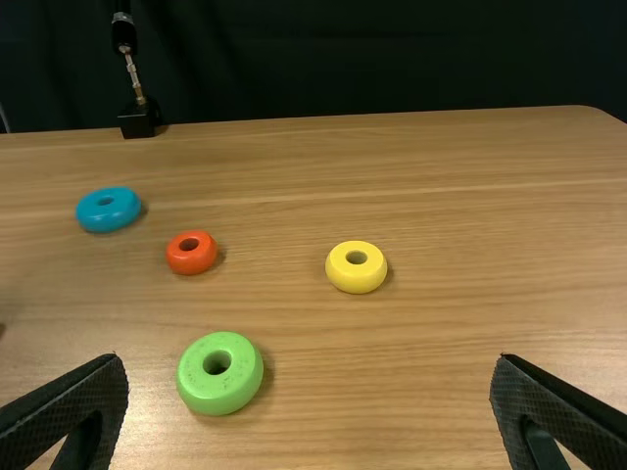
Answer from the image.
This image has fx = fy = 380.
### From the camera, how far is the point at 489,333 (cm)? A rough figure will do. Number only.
27

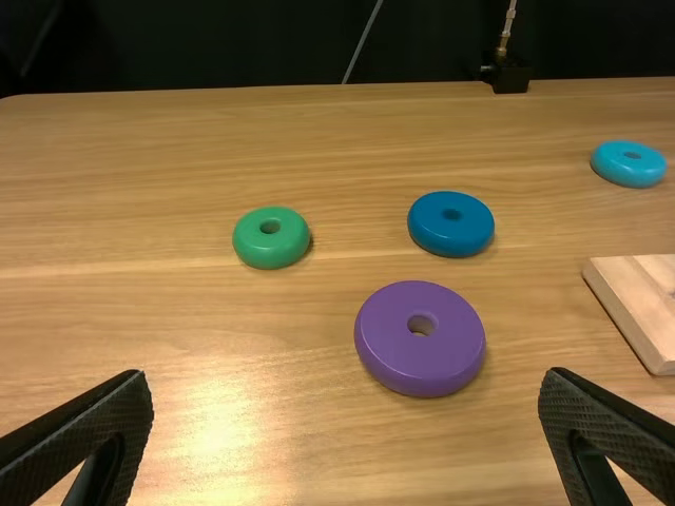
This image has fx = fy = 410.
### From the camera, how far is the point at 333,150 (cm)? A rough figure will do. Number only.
44

